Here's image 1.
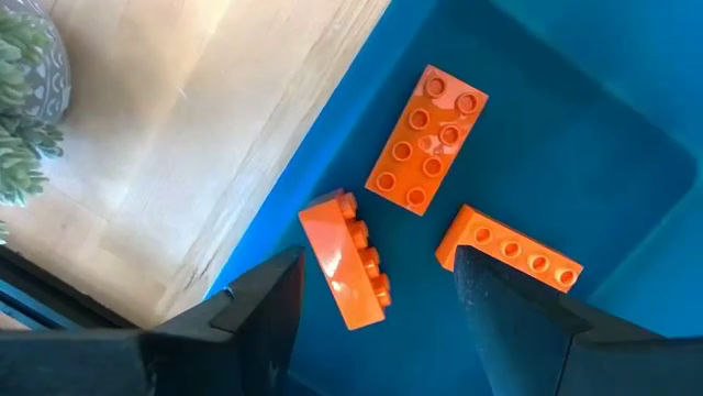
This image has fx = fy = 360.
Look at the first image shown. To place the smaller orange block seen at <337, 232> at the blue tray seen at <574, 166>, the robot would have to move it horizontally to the right in the image.
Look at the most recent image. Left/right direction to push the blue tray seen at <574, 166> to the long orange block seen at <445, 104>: left.
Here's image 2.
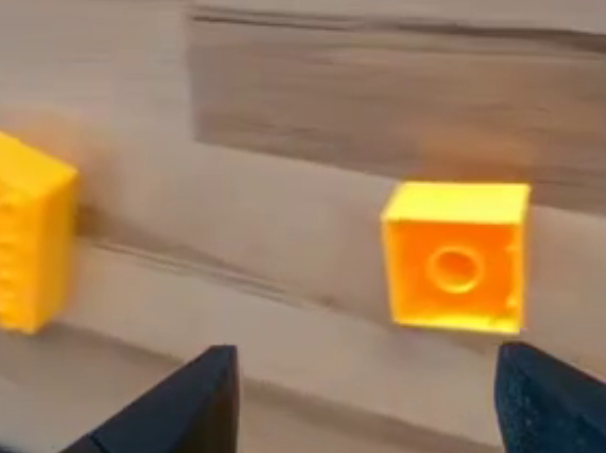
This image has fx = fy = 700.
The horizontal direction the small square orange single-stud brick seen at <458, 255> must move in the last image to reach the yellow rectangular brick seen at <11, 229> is left.
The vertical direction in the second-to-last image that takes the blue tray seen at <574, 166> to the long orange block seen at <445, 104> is up.
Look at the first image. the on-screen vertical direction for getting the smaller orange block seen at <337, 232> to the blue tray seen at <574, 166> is up
